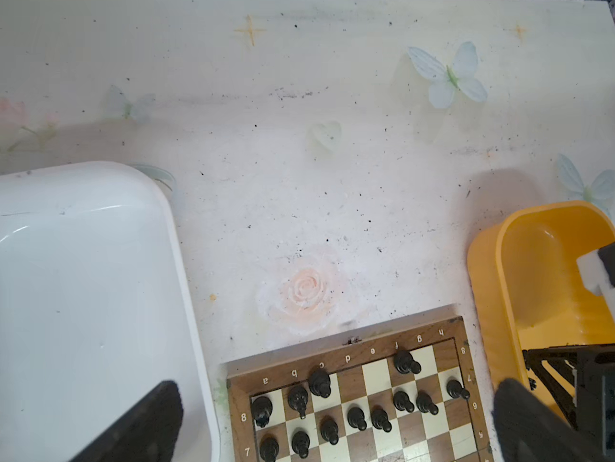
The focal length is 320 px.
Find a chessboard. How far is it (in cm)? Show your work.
Position in the image: (362, 437)
Opposite edges: (236, 461), (483, 414)
Apparent size = √((483 − 236)² + (461 − 414)²) = 251 px
Physical size ≈ 23.9 cm
Distance from the camera = focal length × physical size ÷ apparent size = 320 × 23.9 ÷ 251 = 30.5 cm
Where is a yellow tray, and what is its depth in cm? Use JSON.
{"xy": [538, 309], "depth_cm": 38.1}
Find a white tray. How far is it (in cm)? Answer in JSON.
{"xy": [43, 317], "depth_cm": 26.1}
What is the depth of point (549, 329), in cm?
38.0
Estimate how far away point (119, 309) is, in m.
0.275
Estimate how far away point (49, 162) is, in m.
0.285
